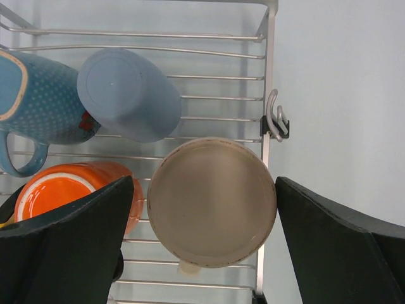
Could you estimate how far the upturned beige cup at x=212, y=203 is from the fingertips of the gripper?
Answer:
The upturned beige cup at x=212, y=203 is located 1.6cm from the end effector's fingertips.
